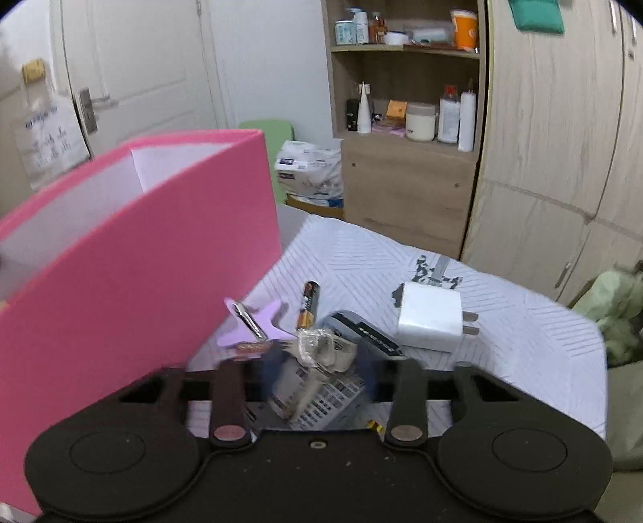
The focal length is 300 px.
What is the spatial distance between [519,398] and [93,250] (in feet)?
0.54

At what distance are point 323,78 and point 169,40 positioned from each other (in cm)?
79.8

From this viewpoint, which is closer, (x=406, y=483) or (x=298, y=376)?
(x=406, y=483)

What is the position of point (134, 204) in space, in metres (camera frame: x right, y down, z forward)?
(-0.086, -0.035, 0.120)

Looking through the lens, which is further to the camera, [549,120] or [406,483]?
[549,120]

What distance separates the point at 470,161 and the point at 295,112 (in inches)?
35.92

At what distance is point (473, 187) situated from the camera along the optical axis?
0.77 meters

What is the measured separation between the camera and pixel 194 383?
3.20 inches

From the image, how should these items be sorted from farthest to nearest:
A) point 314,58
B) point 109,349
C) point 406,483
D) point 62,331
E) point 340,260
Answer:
point 314,58 → point 340,260 → point 109,349 → point 62,331 → point 406,483

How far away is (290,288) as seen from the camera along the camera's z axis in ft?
0.76

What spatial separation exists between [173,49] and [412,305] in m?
1.60

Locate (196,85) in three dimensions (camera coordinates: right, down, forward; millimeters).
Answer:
(-626, -1003, 1229)

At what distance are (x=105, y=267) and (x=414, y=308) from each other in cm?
17.2

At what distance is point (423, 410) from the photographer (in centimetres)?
6.5

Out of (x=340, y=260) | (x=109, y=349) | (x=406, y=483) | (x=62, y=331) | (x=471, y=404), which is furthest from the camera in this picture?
(x=340, y=260)

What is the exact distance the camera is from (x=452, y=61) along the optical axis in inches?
29.66

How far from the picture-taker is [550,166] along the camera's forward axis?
57.1 centimetres

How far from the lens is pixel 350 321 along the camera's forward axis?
0.19 meters

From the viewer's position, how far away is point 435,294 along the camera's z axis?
0.18 metres

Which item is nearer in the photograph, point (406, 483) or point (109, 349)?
point (406, 483)

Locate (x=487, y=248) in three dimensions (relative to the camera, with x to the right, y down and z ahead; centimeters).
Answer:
(53.6, -9.5, 83.7)

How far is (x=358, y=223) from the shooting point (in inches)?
43.38

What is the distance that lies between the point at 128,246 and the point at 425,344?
173 millimetres
